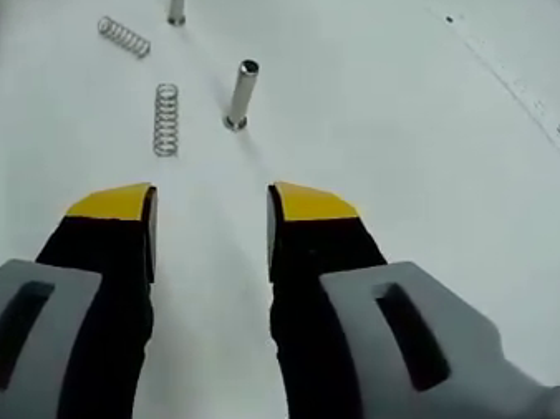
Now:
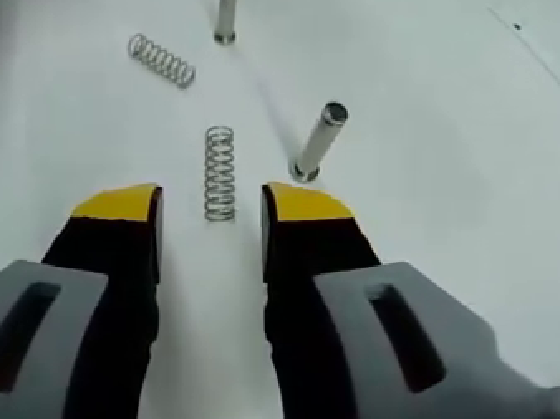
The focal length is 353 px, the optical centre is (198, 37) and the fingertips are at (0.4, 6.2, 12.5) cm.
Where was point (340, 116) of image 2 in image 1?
[253, 69]
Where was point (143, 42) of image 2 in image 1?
[109, 22]
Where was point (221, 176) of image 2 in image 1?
[167, 122]
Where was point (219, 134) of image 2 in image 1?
[166, 90]
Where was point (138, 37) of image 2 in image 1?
[105, 18]
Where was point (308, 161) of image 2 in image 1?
[237, 112]
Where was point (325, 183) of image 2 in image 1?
[252, 131]
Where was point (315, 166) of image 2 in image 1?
[243, 116]
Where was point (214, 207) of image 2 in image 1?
[162, 146]
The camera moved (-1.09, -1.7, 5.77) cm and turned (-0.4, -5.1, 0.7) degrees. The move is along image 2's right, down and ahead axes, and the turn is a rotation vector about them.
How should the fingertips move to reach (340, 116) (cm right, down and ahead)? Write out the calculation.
Match in image 1: (253, 69)
Lens distortion: too large to triangulate
Depth by eye ≈ 14.2 cm
Right of the camera ≈ 6.2 cm
Down from the camera ≈ 3.5 cm
From the fingertips = (right, down, depth) − fingertips = (6.2, 3.5, 14.2) − (0.4, 6.2, 12.5) = (5.8, -2.7, 1.7) cm
Is that point where the fingertips would close? no
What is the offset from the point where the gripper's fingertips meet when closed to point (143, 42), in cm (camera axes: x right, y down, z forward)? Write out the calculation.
Match in image 1: (109, 22)
Lens distortion: small
Corrected for the turn = (109, 22) rotated by (0.4, 5.1, -0.7) degrees = (142, 21)
Shift in y = 21 − 42 = -21 px
Pixels from centre = 21 − 37 = -16 px
Depth = (focal length × move down − pixels from centre × move ahead) ÷ shift = (353 × (-1.7) − (-16) × 5.77) ÷ (-21) = (-600.1 − (-92.32)) ÷ (-21) = -507.78 ÷ (-21) = 24.2 cm
Right of the camera = (x − centre x) × depth ÷ focal length = (143 − 198) × 24.2 ÷ 353 = -3.8 cm
Down from the camera = (y − centre y) × depth ÷ focal length = (42 − 37) × 24.2 ÷ 353 = 0.3 cm
From the fingertips = (right, down, depth) − fingertips = (-3.8, 0.3, 24.2) − (0.4, 6.2, 12.5) = (-4.2, -5.9, 11.7) cm
Is that point where the fingertips would close? no
